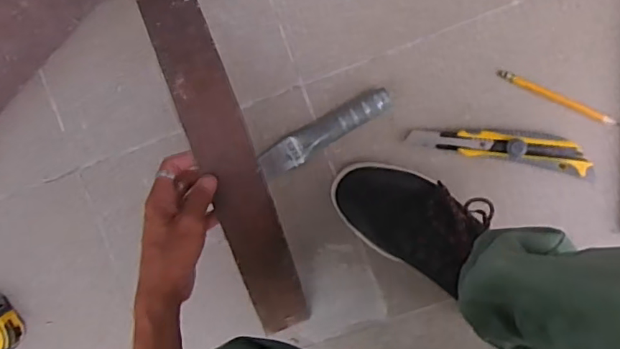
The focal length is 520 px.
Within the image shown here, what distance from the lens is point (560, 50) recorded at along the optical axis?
23.63 inches

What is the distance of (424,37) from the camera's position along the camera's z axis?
60.3 cm

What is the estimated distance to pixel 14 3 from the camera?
1.990ft

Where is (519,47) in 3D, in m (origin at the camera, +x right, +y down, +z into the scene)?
(0.236, -0.145, 0.602)

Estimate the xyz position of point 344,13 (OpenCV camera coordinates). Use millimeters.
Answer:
(40, -190, 607)

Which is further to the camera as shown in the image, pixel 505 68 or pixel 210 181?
pixel 505 68

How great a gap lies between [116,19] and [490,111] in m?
0.46

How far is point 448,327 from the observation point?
658 mm

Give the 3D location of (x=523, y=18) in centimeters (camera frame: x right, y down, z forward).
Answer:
(23.9, -17.7, 59.8)

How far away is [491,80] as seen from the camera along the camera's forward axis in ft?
2.00

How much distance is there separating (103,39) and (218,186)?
26.0cm

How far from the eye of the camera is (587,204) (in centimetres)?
61.8

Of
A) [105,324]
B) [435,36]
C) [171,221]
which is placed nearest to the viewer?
[171,221]

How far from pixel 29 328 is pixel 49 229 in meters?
0.13

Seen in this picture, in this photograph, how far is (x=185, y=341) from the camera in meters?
0.63

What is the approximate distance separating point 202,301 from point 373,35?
38.2cm

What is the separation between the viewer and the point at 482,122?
0.62 m

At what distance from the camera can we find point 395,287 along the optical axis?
64.4 cm

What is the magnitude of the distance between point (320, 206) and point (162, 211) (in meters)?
0.23

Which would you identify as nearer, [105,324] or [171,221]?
[171,221]

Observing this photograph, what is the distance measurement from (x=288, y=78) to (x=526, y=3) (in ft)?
0.92

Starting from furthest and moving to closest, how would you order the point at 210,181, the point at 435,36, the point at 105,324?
the point at 105,324 → the point at 435,36 → the point at 210,181
